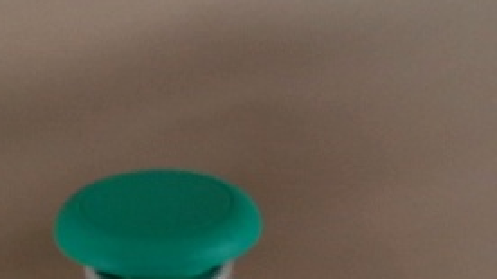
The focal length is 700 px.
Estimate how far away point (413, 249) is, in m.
0.38
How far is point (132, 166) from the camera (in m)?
0.37
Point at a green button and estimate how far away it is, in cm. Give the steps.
Location: (155, 231)
Edges: (54, 231), (260, 231)
Size in the image = 260 - 54 = 206 px
Physical size ≈ 3.9 cm
Depth = focal length · physical size / size in the image = 700 · 3.9 / 206 = 13.3 cm
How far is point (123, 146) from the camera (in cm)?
37.1
